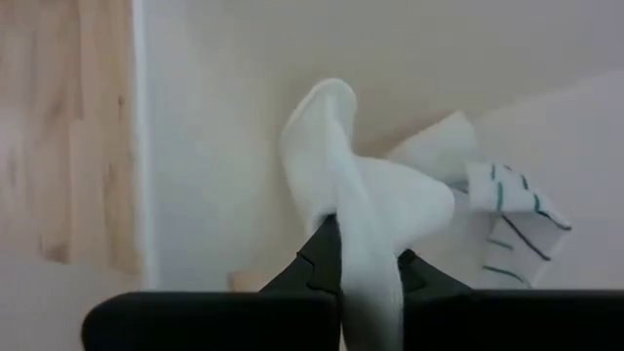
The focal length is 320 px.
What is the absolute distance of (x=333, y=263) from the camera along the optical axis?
72mm

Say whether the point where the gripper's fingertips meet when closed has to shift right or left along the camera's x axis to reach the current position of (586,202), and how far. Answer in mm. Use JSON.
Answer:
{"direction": "right", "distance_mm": 189}

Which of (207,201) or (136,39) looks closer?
(207,201)

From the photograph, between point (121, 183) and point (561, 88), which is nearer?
point (561, 88)

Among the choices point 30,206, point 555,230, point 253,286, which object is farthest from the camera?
point 30,206

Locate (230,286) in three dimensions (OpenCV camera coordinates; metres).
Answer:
(-0.076, 0.097, 0.284)

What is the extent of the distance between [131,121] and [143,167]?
64mm

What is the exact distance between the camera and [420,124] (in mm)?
287

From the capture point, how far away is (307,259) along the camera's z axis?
73 mm

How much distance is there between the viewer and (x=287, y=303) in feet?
0.116

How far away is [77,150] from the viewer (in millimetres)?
364

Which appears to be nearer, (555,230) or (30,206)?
(555,230)

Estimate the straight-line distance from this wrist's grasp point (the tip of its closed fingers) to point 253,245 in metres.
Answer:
0.198

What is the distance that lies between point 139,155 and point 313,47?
0.222 metres

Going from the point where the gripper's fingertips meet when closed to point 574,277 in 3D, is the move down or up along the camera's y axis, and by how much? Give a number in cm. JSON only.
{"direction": "down", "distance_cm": 5.0}

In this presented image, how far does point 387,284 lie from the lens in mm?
65

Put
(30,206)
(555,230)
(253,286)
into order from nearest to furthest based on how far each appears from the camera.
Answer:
1. (555,230)
2. (253,286)
3. (30,206)

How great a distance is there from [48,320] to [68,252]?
0.216ft

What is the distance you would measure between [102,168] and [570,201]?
0.443 meters

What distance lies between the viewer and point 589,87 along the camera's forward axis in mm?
245

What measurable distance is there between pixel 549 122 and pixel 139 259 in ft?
1.264

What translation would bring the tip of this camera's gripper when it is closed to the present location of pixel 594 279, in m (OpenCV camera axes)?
(0.183, 0.050, 0.106)

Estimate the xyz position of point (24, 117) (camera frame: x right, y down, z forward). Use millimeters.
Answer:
(-368, -78, 397)

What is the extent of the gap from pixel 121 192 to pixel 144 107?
101 mm

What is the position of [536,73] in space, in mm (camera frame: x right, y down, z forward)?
(188, -89, 265)

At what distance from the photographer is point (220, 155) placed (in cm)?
32.4

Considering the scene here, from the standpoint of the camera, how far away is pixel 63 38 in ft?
1.393
